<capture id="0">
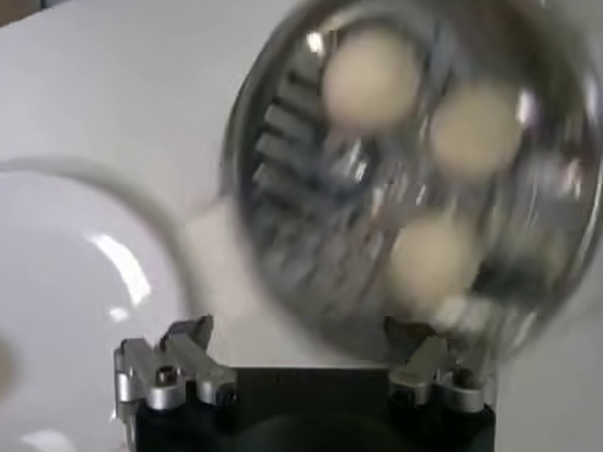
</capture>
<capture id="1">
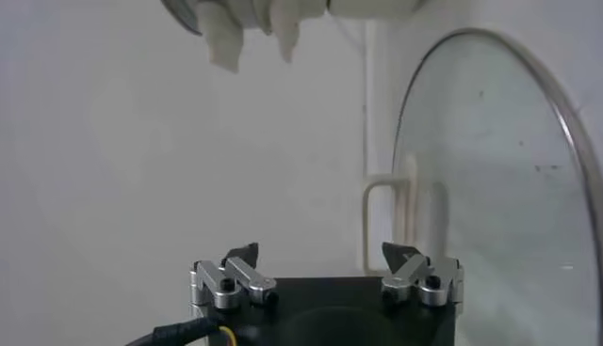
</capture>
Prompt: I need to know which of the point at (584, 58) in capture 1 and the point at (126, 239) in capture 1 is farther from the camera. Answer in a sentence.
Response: Of the two, the point at (584, 58) in capture 1 and the point at (126, 239) in capture 1, the farther is the point at (126, 239) in capture 1.

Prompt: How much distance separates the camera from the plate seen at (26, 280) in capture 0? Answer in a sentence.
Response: The plate seen at (26, 280) in capture 0 sits 455 millimetres from the camera.

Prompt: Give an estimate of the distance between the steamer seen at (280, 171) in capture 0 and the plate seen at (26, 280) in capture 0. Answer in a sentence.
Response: In the real scene, the steamer seen at (280, 171) in capture 0 and the plate seen at (26, 280) in capture 0 are separated by 299 millimetres, point to point.

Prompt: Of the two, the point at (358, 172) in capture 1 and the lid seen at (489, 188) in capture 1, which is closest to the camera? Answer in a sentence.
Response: Between the point at (358, 172) in capture 1 and the lid seen at (489, 188) in capture 1, the one that comes first in depth is the lid seen at (489, 188) in capture 1.

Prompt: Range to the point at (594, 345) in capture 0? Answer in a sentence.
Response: The camera's distance to the point at (594, 345) in capture 0 comes out to 618 millimetres.

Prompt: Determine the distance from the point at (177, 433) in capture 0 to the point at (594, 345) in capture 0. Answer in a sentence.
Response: The point at (177, 433) in capture 0 and the point at (594, 345) in capture 0 are 653 millimetres apart.

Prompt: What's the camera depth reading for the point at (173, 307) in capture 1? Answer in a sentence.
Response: Relative to the camera, the point at (173, 307) in capture 1 sits at a depth of 674 millimetres.

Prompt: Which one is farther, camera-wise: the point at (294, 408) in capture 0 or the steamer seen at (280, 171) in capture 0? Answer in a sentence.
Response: Between the point at (294, 408) in capture 0 and the steamer seen at (280, 171) in capture 0, the object deeper in the scene is the steamer seen at (280, 171) in capture 0.

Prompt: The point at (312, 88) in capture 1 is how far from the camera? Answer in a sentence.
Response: Seen from the camera, the point at (312, 88) in capture 1 lies at a depth of 602 millimetres.

